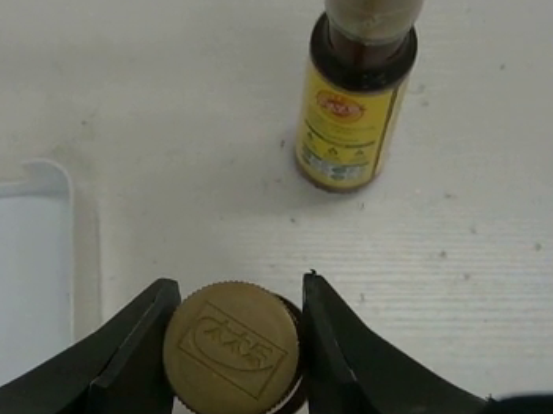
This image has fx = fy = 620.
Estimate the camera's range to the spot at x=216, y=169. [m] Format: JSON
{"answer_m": 0.309}
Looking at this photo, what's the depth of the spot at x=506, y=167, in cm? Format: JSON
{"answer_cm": 30.9}
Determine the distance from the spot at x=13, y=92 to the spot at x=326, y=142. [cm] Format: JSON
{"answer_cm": 17.8}
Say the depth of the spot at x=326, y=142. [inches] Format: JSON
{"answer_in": 9.9}
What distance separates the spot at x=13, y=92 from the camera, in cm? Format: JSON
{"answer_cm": 32.3}
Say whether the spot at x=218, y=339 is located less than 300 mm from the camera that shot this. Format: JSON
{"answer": true}
